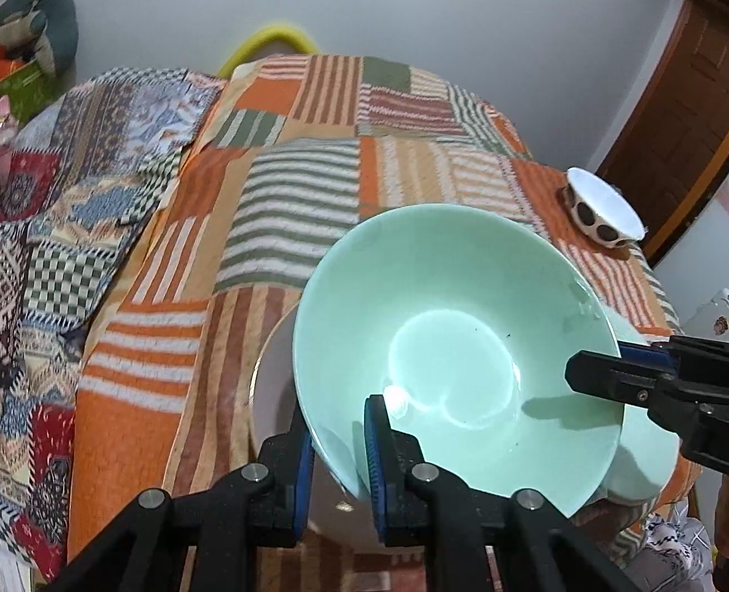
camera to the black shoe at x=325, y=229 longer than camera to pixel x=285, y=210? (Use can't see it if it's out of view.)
can't see it
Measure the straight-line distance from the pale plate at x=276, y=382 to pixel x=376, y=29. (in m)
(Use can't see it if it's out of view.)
1.564
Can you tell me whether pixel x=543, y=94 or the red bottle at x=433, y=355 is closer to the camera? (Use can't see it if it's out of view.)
can't see it
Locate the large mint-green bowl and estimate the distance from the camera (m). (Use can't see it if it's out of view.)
x=454, y=349, 0.167 m
